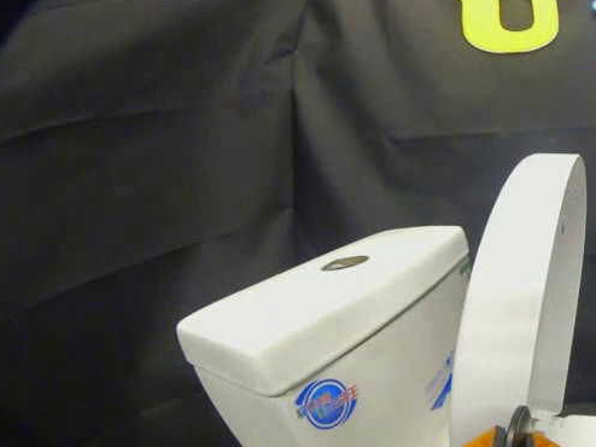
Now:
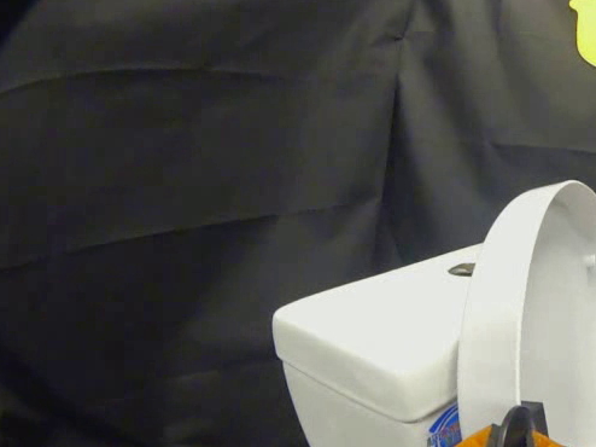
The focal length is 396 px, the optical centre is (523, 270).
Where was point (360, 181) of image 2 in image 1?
[271, 195]
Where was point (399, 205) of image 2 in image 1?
[312, 213]
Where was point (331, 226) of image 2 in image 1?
[251, 242]
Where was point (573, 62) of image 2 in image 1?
[461, 48]
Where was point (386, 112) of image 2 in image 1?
[286, 124]
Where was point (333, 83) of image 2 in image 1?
[232, 106]
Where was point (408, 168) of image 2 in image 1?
[314, 175]
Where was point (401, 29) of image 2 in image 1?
[292, 42]
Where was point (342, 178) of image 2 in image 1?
[253, 194]
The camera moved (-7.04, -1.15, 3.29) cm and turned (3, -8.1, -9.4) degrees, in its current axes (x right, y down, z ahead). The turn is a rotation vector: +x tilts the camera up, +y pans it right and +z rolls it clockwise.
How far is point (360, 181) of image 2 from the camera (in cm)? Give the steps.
In image 1: (271, 195)
Lens distortion: too large to triangulate
Estimated depth ≈ 93.6 cm
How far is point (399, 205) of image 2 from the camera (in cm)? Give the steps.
In image 1: (312, 213)
Lens distortion: too large to triangulate
Estimated depth ≈ 103.8 cm
